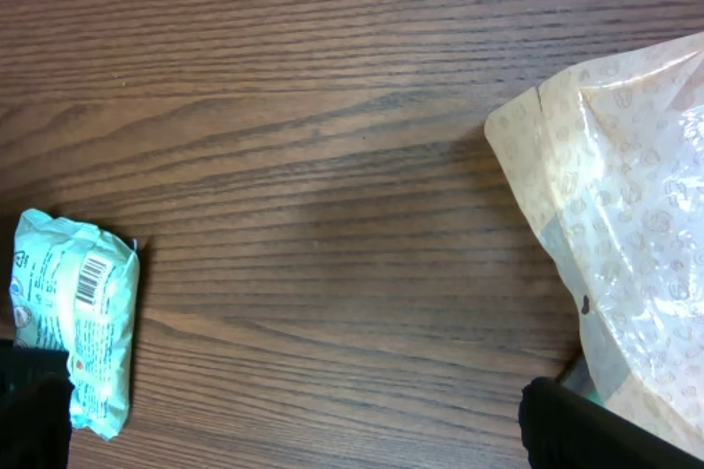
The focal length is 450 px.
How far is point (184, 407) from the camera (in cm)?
27.0
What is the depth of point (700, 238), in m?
0.145
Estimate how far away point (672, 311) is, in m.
0.154
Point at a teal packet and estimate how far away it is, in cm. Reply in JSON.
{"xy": [76, 264], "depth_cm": 24.5}
